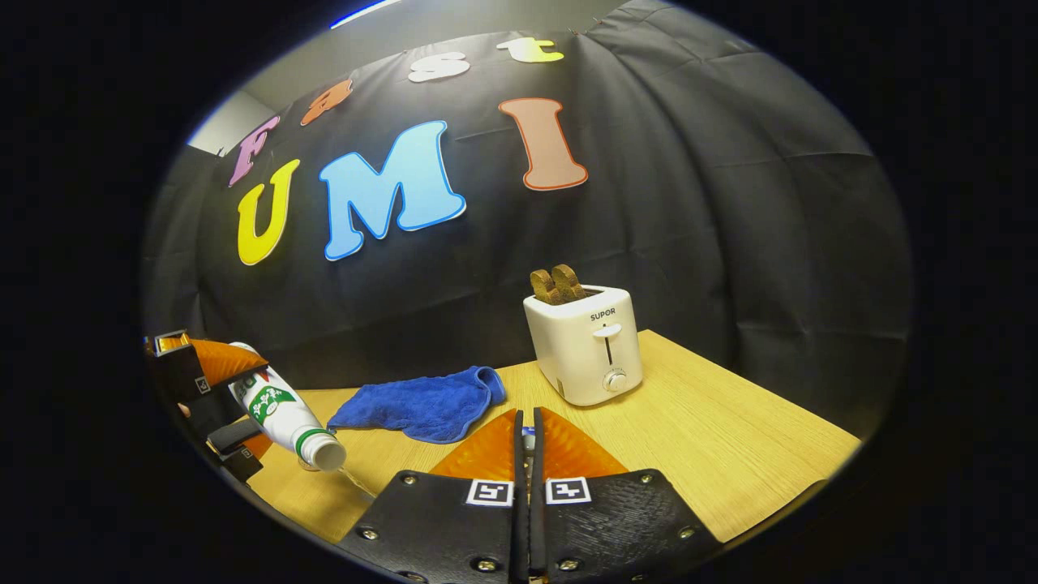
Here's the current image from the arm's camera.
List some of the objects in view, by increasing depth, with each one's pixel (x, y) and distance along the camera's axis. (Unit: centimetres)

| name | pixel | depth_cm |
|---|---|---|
| white toaster | [587, 349] | 31.5 |
| blue towel | [436, 410] | 37.7 |
| blue letter M | [413, 166] | 48.5 |

